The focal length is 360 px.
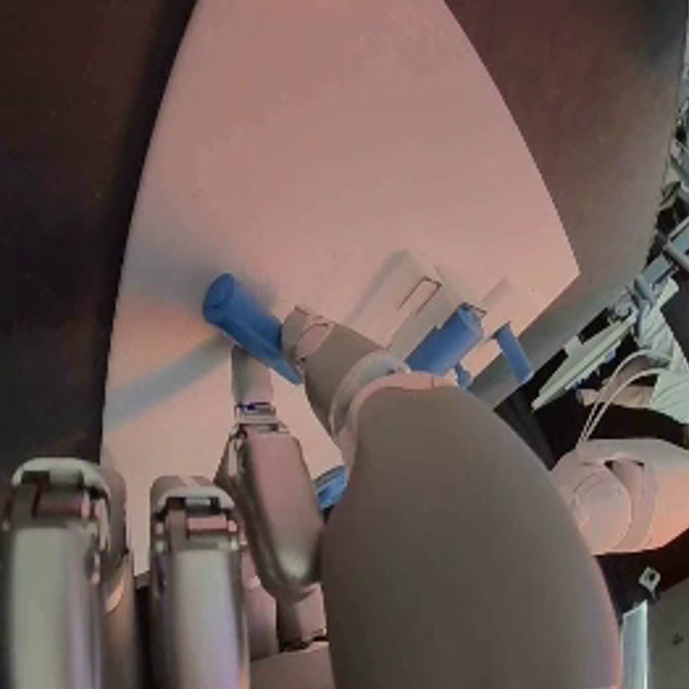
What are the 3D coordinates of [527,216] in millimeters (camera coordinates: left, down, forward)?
(-107, -64, 196)

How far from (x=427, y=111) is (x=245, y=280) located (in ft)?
0.25

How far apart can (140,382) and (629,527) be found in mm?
478

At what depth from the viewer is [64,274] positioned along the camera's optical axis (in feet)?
0.26

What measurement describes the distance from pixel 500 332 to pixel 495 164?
0.540 ft

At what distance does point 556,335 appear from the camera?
0.53 m

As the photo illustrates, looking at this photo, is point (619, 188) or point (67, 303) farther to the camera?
point (619, 188)

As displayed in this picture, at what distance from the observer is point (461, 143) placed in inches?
5.11

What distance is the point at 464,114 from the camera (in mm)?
120

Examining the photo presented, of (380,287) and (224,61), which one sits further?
(380,287)

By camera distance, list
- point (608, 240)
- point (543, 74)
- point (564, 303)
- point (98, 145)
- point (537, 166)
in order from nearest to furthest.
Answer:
point (98, 145), point (543, 74), point (537, 166), point (608, 240), point (564, 303)

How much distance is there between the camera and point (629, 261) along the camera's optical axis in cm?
45.4

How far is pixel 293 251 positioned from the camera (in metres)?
0.12

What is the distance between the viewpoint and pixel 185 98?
0.07 metres

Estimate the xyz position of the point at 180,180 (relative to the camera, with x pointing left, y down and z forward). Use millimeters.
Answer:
(41, -35, 84)

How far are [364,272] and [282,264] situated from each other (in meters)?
0.04

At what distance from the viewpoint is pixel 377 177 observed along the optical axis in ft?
0.40

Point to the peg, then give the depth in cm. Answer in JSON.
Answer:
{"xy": [243, 308], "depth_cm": 11.7}
